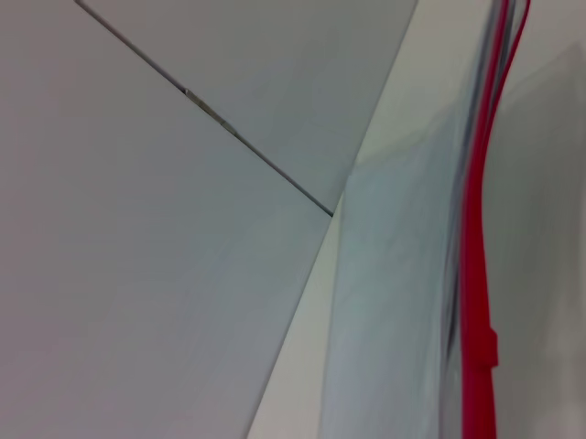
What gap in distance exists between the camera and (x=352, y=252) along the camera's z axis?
1.413 ft

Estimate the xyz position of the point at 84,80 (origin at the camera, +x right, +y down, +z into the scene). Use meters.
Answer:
(-0.111, -0.078, 0.308)

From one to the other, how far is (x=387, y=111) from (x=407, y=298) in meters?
0.182

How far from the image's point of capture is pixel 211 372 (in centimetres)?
38.2

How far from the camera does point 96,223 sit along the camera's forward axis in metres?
0.317

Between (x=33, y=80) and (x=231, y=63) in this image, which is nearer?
(x=33, y=80)

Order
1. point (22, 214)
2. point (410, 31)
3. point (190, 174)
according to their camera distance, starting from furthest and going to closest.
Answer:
point (410, 31) > point (190, 174) > point (22, 214)

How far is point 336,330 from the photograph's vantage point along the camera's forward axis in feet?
1.328

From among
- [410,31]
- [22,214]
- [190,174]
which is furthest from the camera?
[410,31]

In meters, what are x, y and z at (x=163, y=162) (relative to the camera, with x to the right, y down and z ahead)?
(-0.076, -0.037, 0.345)

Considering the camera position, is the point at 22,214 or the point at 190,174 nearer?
the point at 22,214

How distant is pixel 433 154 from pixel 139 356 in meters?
0.254

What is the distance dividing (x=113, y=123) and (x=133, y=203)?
0.047 meters

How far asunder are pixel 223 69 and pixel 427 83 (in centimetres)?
18.4

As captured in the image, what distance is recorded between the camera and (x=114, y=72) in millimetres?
319

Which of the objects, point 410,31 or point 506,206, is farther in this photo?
point 410,31

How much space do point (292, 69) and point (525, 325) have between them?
0.238m

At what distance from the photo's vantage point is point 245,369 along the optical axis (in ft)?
1.330

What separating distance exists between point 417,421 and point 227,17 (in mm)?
282

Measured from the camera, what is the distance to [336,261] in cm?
43.6

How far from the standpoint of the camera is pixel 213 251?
376mm

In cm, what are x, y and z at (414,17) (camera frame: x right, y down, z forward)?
(11.8, -19.0, 52.3)

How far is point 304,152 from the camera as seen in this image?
43.2 cm
